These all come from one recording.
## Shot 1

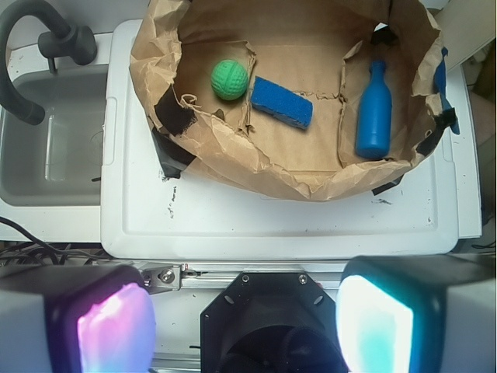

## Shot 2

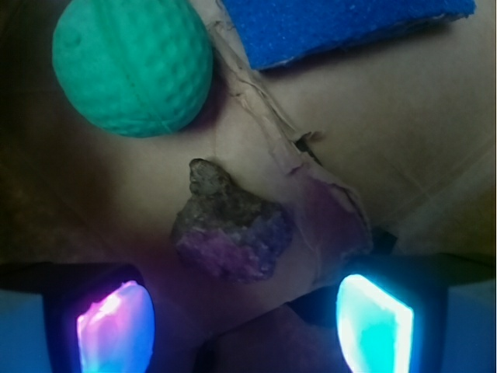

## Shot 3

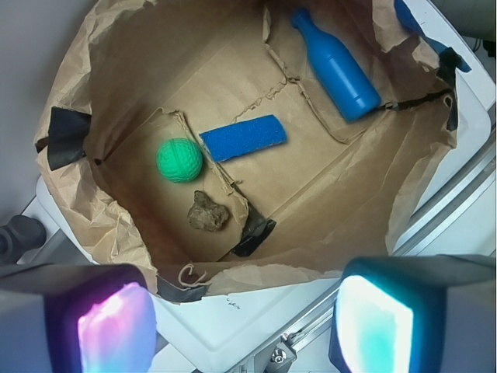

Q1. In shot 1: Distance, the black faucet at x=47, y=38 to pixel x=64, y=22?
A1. 0.030 meters

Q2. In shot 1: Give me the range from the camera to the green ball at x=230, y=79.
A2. 0.257 meters

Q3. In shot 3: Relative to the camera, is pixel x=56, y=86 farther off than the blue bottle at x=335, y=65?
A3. no

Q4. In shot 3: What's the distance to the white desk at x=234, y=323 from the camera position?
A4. 0.265 meters

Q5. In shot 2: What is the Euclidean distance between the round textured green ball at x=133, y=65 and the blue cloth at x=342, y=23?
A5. 0.052 meters

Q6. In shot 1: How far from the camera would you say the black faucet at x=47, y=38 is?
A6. 0.280 meters

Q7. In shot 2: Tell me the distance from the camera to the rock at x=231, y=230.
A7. 0.068 meters

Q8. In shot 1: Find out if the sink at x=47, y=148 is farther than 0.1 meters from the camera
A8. yes

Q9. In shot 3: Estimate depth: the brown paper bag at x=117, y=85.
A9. 0.219 meters

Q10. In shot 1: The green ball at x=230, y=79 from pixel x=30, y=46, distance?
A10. 0.309 meters

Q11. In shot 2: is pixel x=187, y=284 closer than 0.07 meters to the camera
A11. no

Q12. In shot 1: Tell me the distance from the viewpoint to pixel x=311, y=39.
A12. 0.296 meters

